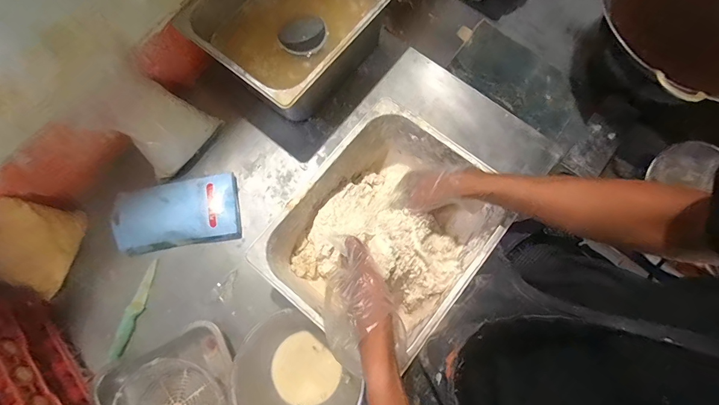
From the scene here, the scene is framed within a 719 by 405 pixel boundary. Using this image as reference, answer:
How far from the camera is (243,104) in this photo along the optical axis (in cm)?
69.2

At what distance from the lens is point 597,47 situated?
3.163 ft

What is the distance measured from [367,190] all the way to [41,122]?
510 mm

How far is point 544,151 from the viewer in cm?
67.8

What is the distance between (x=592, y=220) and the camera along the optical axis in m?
0.384

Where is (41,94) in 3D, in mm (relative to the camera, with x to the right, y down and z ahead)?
(-449, -152, 509)

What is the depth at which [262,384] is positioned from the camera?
0.549 metres

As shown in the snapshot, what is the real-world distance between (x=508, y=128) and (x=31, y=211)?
0.841m

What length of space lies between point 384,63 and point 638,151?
2.264 feet

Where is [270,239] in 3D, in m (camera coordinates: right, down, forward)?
(-0.126, 0.052, 0.507)

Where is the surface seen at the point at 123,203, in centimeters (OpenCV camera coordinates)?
(-41.6, 0.2, 63.3)

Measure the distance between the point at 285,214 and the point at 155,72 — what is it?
1.204 ft

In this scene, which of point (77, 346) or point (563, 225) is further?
point (77, 346)

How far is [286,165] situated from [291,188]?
47mm

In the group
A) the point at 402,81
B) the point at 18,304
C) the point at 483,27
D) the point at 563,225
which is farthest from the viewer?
the point at 483,27

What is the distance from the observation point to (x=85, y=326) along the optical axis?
0.608 meters

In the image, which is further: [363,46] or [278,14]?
[363,46]

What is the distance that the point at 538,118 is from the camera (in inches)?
35.85

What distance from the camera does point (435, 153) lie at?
1.887ft

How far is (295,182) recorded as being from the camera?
678mm

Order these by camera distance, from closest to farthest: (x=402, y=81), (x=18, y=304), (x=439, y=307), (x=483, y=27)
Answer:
(x=439, y=307)
(x=18, y=304)
(x=402, y=81)
(x=483, y=27)

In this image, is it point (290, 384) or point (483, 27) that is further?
point (483, 27)

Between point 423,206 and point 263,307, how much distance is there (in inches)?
13.00
